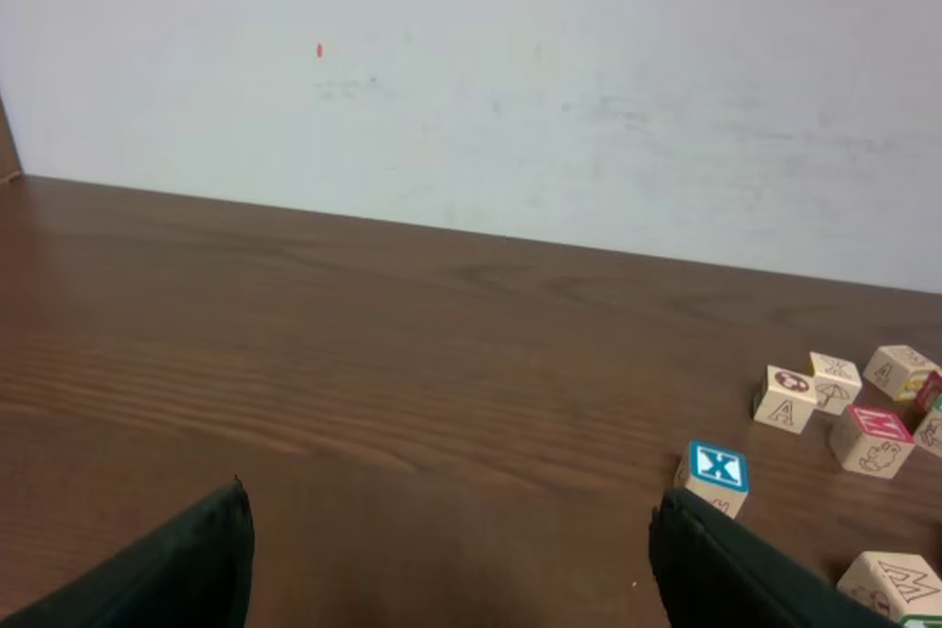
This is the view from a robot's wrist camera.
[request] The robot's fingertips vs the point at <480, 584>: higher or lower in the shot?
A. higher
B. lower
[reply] A. higher
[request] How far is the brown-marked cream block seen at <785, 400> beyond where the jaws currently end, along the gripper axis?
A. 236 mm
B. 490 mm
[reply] A. 236 mm
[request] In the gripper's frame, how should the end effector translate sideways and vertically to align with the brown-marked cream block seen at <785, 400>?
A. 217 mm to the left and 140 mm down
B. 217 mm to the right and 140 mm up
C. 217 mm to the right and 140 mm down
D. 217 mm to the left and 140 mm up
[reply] C. 217 mm to the right and 140 mm down
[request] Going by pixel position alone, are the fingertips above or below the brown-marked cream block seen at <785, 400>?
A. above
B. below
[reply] B. below
